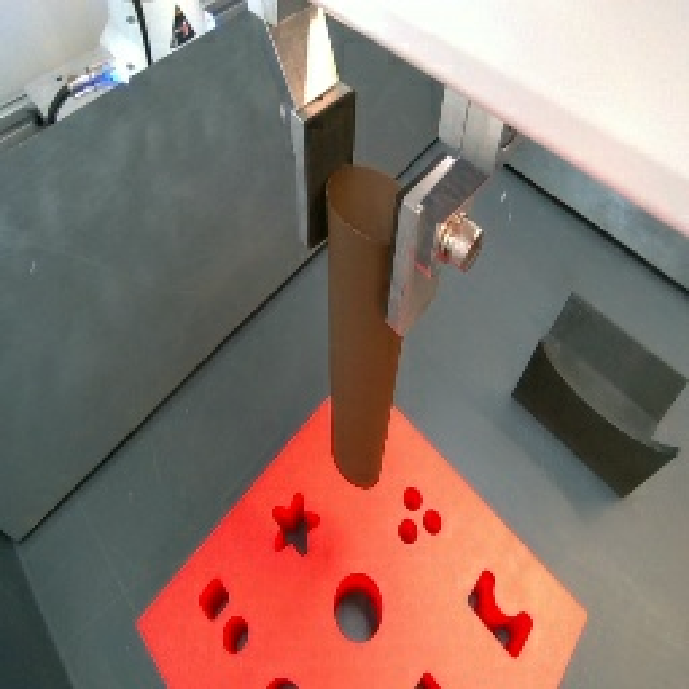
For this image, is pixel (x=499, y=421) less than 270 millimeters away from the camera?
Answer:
No.
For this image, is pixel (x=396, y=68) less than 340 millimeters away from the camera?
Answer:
No.
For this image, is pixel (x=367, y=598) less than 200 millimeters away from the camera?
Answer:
No.
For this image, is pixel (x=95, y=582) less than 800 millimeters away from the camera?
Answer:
Yes.
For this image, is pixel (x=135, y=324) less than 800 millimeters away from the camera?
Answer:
Yes.
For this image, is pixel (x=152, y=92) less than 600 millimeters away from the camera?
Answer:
Yes.
